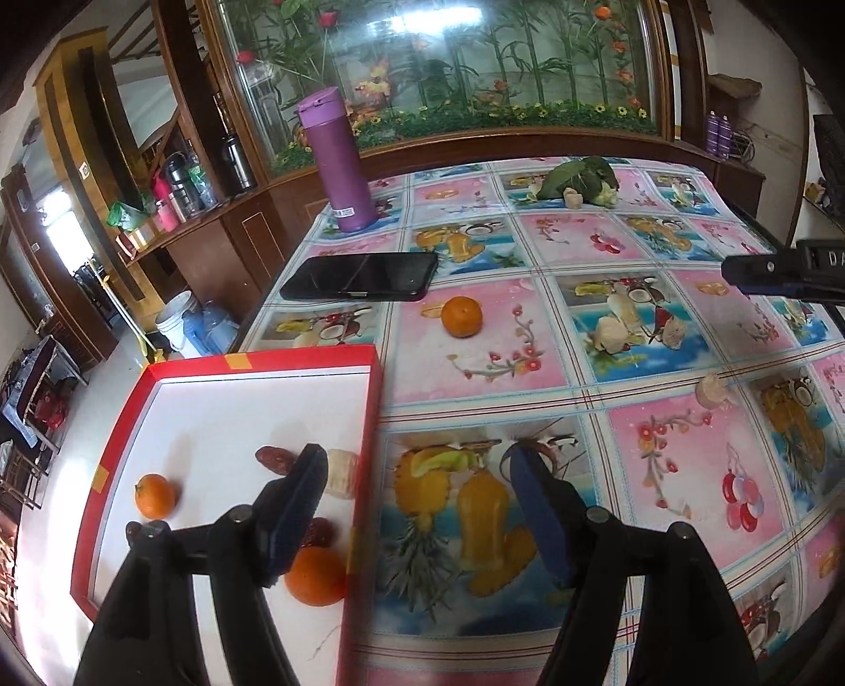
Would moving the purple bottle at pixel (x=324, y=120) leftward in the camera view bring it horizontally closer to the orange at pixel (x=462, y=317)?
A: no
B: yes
A
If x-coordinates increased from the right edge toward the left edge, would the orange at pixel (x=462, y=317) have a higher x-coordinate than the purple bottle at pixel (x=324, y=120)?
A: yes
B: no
B
